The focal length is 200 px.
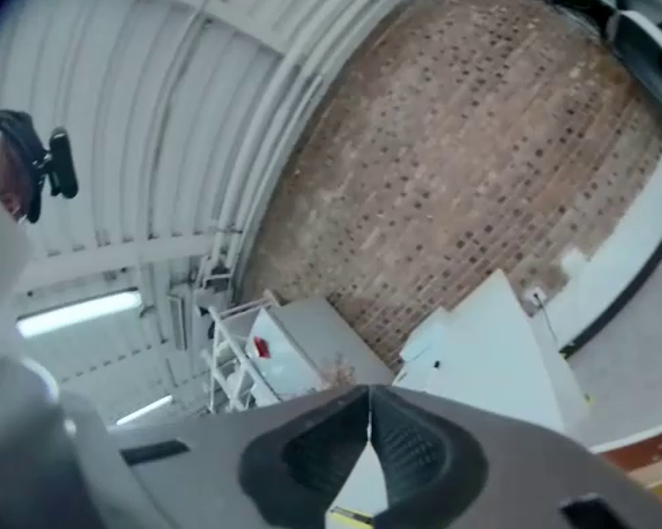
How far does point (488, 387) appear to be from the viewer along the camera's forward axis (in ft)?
0.836

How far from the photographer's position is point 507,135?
0.799 m

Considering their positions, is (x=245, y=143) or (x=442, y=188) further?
(x=245, y=143)

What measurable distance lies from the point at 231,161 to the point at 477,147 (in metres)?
2.037

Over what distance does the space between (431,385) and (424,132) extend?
1371mm

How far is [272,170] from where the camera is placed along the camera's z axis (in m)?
1.766

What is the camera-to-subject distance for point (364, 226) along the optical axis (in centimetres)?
144.3

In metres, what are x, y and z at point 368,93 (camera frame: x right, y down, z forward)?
(0.219, -1.274, 1.281)

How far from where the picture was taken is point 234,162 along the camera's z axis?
74.30 inches

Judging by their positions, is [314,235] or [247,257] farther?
[247,257]

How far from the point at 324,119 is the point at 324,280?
133.9cm

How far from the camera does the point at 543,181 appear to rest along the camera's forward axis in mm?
714

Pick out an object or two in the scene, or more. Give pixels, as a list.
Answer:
- drawer (654,454)

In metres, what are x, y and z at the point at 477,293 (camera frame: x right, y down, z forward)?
(0.705, 0.133, 0.824)

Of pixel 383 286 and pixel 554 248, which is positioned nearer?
pixel 554 248

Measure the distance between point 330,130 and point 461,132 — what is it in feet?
3.236

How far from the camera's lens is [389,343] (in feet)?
4.705

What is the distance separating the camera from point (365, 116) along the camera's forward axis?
1.320 m
